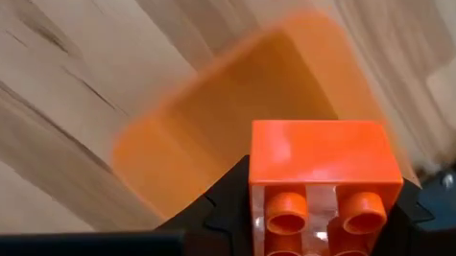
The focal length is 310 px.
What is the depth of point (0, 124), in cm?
18.8
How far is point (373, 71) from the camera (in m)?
0.23
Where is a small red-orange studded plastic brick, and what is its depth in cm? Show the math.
Location: (327, 180)
Edge pixels: (252, 203), (394, 203)
Apparent span = 394 - 252 = 142 px
Actual span ≈ 3.2 cm
Depth = focal length * actual span / apparent span = 310 * 3.2 / 142 = 7.0 cm
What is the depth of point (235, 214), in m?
0.07
